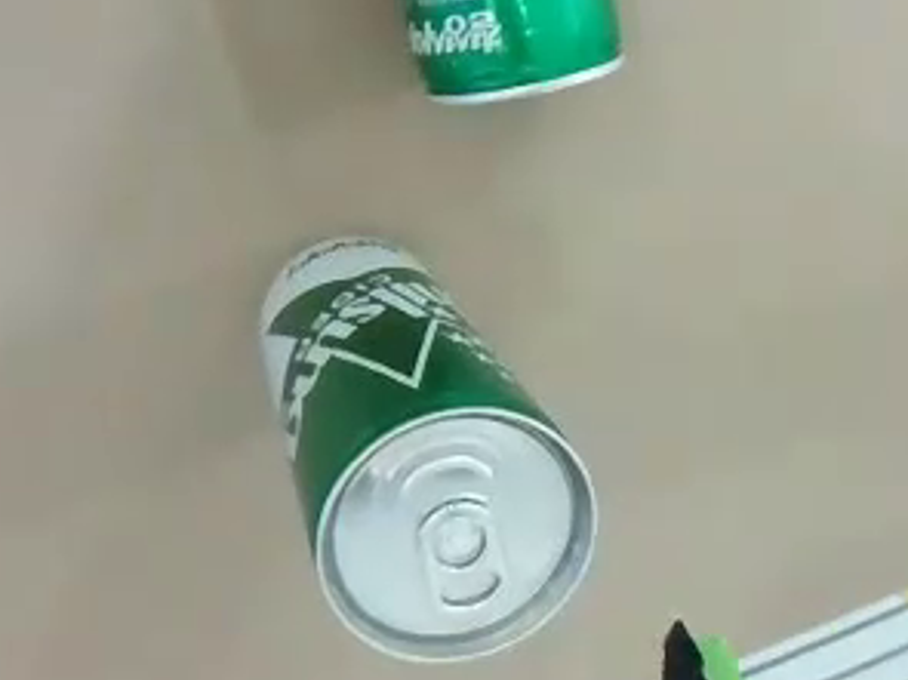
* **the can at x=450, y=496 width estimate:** 48 mm
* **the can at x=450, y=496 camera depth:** 191 mm
